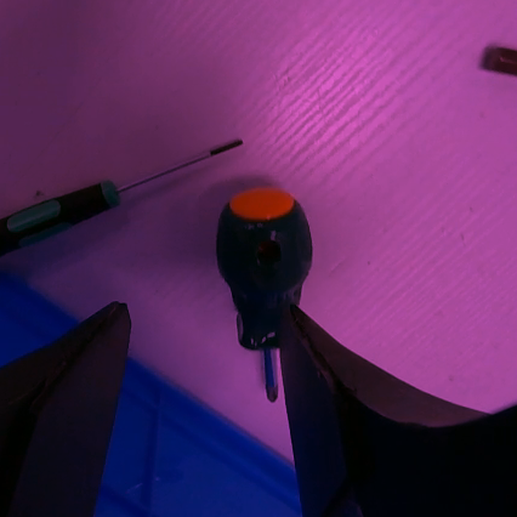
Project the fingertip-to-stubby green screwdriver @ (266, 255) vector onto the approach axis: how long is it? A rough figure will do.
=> approx. 2 cm
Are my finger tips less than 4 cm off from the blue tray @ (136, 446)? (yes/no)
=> no
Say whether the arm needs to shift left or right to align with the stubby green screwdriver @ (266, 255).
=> right
